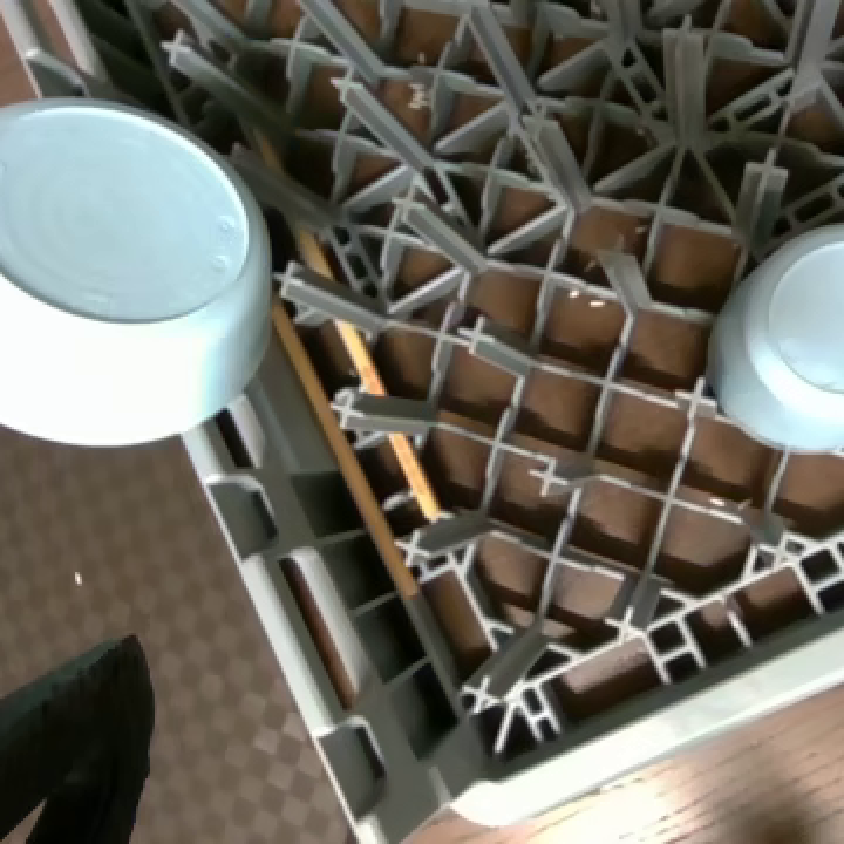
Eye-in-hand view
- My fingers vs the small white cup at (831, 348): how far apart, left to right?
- Right 0.087 m
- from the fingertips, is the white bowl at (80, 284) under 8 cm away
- Nope
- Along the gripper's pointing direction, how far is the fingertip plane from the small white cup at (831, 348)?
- Roughly 0.131 m
